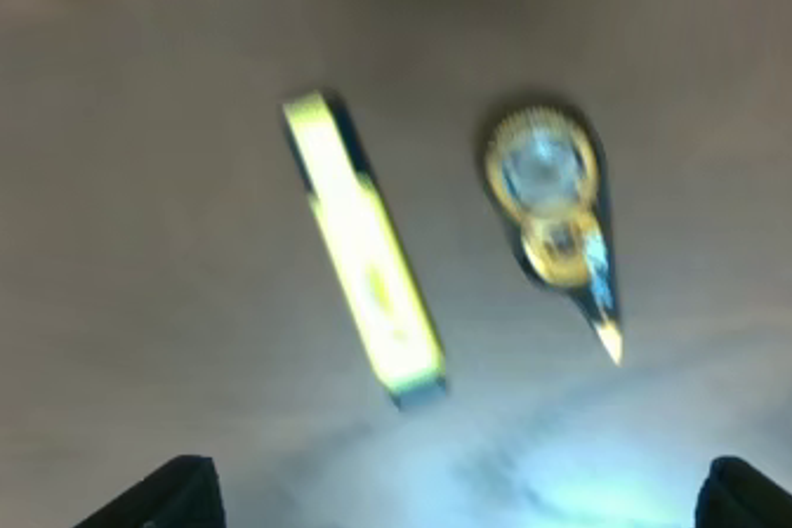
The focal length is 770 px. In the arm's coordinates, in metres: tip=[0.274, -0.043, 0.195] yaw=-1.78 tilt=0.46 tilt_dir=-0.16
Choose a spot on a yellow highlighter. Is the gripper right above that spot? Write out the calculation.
Yellow highlighter: pixel (401, 342)
Spot straight below the gripper: (460, 317)
Gap right in the image ≈ -0.022 m
Gap up in the image ≈ -0.009 m
Image right, in the arm's axes = (cos(yaw), sin(yaw)) = (cos(-1.78), sin(-1.78)) = (-0.208, -0.978)
Image up, in the arm's axes = (-sin(yaw), cos(yaw)) = (0.978, -0.208)
Move = gap right * image right + gap up * image up = -0.022 * (-0.208, -0.978) + (-0.009) * (0.978, -0.208) = (-0.004, 0.023) m
Goal = tip + move = (0.274, -0.043) + (-0.004, 0.023) = (0.270, -0.020) m
Length of the move = sqrt((-0.004)^2 + 0.023^2) = 0.023 m
Lined up (within 0.02 m)? 0.023 >= 0.02, so no
